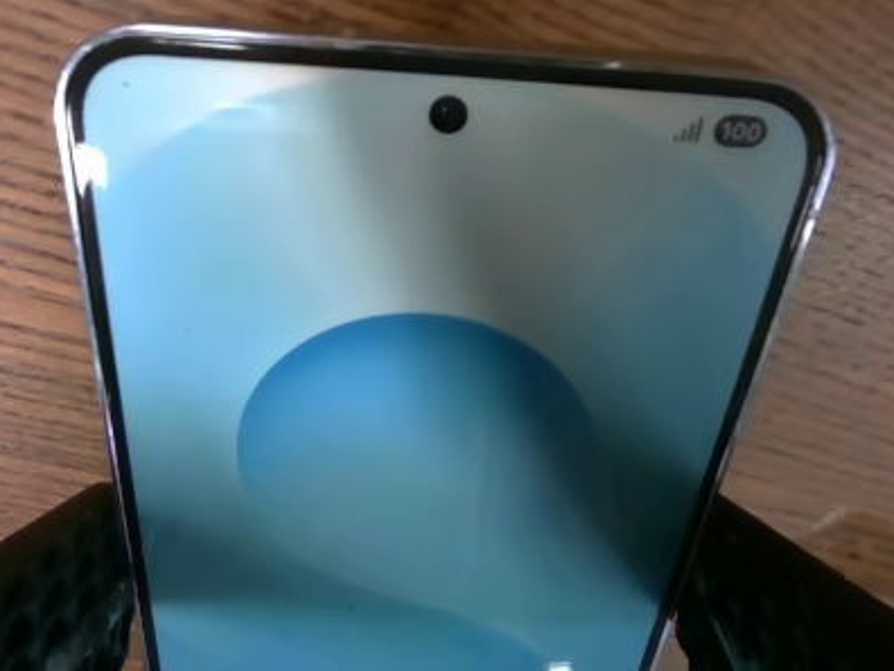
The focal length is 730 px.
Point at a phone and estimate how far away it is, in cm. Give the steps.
Pixel: (445, 310)
Endpoints: (95, 347), (766, 347)
Span in the image = 766 - 95 = 671 px
Actual span ≈ 7.0 cm
Distance from the camera = focal length × actual span / span in the image = 730 × 7.0 / 671 = 7.6 cm
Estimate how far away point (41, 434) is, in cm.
11.0
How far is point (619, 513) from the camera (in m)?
0.084
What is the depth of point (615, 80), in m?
0.065
